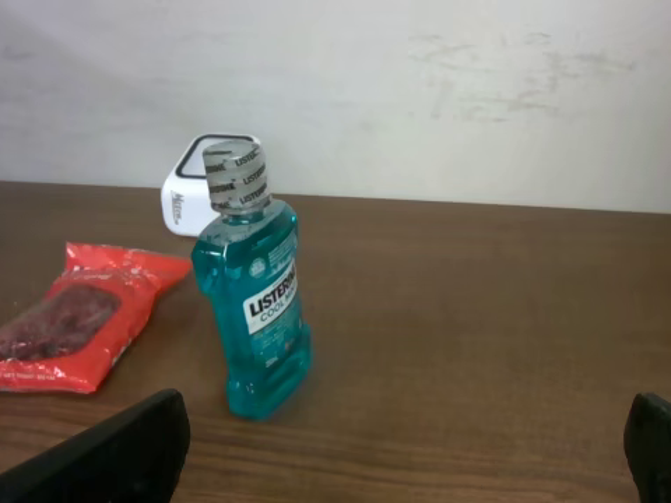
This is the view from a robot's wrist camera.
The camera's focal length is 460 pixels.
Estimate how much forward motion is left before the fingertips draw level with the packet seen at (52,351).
Approximately 178 millimetres.

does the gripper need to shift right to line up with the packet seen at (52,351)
No.

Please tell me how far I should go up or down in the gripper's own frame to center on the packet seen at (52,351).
120 millimetres down.

